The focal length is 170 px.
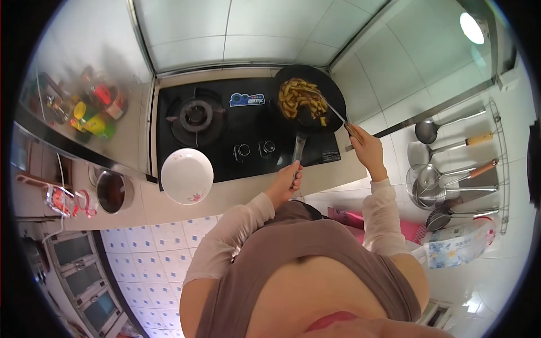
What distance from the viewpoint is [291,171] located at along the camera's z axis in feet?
1.57

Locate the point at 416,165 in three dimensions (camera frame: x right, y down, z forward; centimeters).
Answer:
(49.6, -0.7, 47.0)

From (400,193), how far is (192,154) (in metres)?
0.83

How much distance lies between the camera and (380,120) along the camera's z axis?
0.65m

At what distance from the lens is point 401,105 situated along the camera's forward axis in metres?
0.55

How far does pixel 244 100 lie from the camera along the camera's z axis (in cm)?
64.7

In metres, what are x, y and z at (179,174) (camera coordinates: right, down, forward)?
(-0.336, 0.024, 0.531)

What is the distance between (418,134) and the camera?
44.9 centimetres

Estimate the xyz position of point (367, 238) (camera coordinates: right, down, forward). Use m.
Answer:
(0.242, 0.190, 0.389)

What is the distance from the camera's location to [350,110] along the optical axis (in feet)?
2.56

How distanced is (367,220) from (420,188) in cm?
25.2

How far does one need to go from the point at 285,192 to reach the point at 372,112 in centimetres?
56.4

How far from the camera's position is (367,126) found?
71.7cm

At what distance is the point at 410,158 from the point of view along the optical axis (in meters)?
0.48

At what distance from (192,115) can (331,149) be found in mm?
574

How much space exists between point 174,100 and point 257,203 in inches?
19.51

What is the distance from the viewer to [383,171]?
385 millimetres
